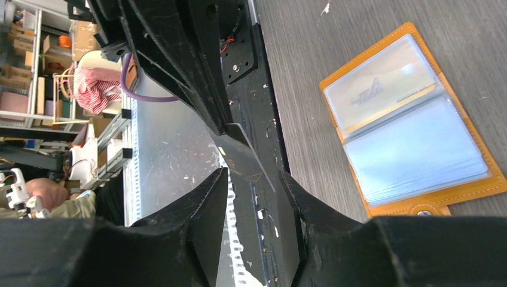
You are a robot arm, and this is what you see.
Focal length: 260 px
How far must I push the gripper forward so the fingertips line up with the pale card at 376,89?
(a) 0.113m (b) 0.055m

a

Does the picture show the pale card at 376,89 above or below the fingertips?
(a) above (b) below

a

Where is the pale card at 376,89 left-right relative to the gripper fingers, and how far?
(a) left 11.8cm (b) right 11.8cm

b

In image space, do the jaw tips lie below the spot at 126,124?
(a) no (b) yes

b

